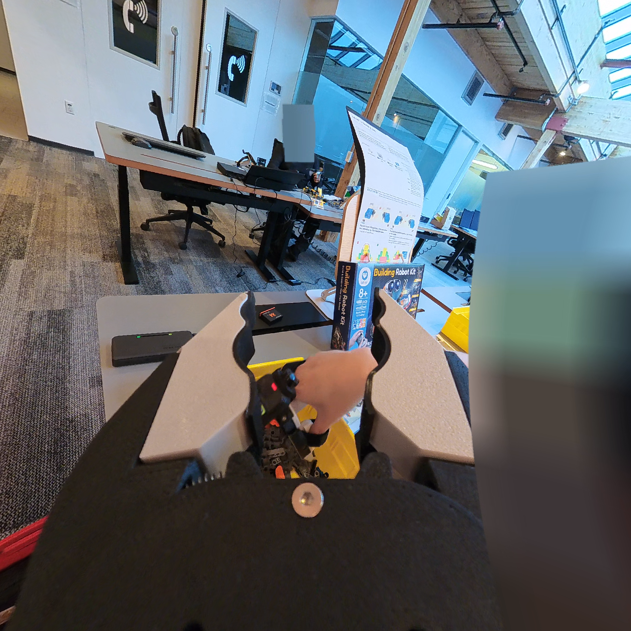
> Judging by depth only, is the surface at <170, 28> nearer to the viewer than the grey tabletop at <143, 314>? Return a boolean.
False
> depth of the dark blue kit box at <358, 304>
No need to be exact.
The dark blue kit box at <358, 304> appears at a camera distance of 0.6 m.
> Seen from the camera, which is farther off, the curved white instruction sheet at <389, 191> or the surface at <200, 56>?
Comparing the curved white instruction sheet at <389, 191> with the surface at <200, 56>, the object at greater depth is the surface at <200, 56>.
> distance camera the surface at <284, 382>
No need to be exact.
The estimated depth of the surface at <284, 382> from the camera is 0.3 m.
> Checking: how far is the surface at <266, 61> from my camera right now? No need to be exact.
The distance from the camera to the surface at <266, 61> is 3.7 m.
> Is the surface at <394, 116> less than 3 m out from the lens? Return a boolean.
False
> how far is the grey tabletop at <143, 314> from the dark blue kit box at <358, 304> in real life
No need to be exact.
A straight line from the dark blue kit box at <358, 304> to the grey tabletop at <143, 314> would be 0.5 m long.
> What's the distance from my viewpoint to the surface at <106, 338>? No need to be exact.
The camera sees the surface at <106, 338> at a depth of 0.5 m.
